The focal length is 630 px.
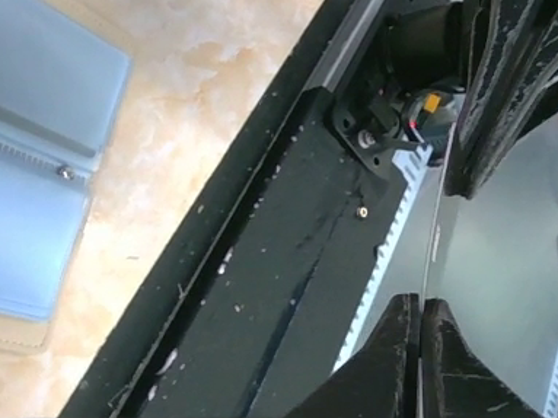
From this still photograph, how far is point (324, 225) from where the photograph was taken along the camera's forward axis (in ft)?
1.419

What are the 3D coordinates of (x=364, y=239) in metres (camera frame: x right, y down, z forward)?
(0.063, 0.022, 0.458)

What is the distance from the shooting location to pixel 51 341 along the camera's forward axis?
30.9 centimetres

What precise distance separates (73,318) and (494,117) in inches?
8.84

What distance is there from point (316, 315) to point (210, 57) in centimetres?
17.4

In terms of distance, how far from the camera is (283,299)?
0.405m

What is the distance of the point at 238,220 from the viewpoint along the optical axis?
390mm

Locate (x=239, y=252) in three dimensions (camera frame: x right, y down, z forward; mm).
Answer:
(-22, 26, 386)

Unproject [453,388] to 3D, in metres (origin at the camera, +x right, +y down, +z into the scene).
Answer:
(0.024, 0.025, 0.085)

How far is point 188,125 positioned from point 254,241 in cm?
7.8

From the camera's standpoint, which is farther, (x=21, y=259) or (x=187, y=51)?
(x=187, y=51)

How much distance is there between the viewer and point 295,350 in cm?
40.5

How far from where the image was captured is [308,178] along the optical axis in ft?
1.397

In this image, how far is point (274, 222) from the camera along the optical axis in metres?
0.404

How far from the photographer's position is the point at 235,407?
374mm

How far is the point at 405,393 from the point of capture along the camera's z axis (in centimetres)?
8.7

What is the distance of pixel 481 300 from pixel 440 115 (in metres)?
0.185

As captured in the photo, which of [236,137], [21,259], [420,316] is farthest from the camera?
[236,137]

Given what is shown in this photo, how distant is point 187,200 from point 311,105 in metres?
0.118

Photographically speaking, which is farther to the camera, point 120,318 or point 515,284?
point 515,284

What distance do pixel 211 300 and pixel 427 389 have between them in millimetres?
289

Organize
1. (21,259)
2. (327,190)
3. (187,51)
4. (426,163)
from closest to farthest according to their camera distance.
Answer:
1. (21,259)
2. (187,51)
3. (327,190)
4. (426,163)
